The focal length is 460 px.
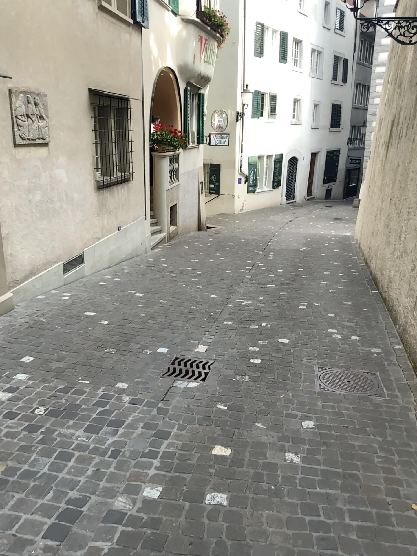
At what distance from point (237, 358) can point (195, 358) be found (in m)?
0.37

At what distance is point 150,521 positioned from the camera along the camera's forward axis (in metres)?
2.11

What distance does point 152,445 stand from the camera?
2.73 m

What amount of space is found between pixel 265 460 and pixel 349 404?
1037 mm

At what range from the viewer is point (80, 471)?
244 cm

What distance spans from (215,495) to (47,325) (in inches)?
116

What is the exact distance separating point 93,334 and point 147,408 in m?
1.56

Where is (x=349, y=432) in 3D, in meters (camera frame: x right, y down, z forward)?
(0.91, 1.02, 2.95)

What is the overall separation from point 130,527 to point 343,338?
10.4 ft

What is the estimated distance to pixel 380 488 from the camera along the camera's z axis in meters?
2.38

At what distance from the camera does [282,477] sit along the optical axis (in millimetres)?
2447

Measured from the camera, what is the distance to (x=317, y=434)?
291 cm

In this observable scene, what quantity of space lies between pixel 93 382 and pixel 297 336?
2150 mm

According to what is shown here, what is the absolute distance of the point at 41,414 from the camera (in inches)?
117

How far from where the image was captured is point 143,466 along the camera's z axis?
99.3 inches

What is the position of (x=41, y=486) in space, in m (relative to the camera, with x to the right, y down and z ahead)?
(-0.83, 1.07, 2.30)

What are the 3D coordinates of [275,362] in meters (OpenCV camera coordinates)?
(0.60, 0.80, 4.08)

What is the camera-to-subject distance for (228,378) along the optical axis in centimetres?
374
